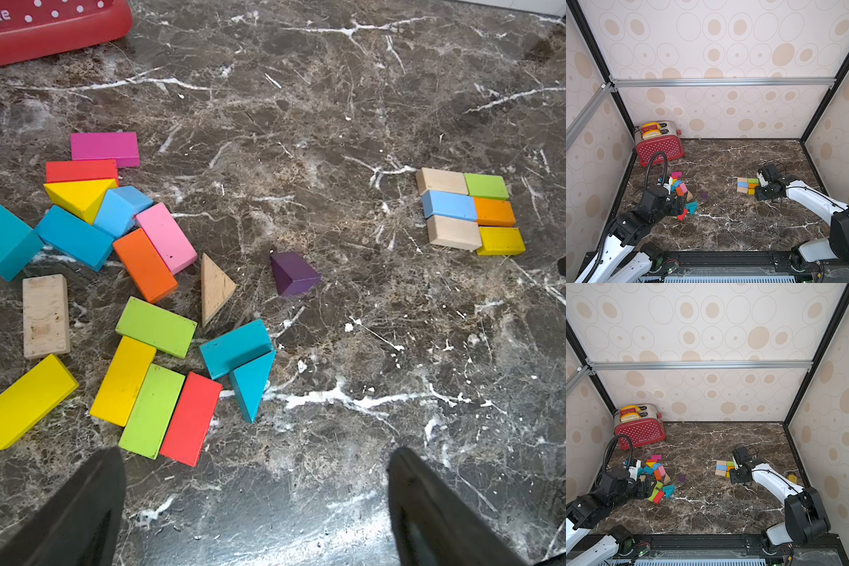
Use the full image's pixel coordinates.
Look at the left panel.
Distance of the red brick located at (193,419) from the lens? [mm]
Roughly 271mm.
Which side of the fingers is the red brick located at (193,419) on, and how far over? [mm]
46mm left.
How far is the flat two-by-three rectangle located at (468,211) beyond where the jaws currently end, along the gripper axis? [mm]
Roughly 335mm.
What's the distance between the gripper's fingertips and the purple wedge located at (293,275)? [mm]
Roughly 227mm.
how much left or right till im lined up with the flat two-by-three rectangle located at (468,211)
[mm]
260mm right.
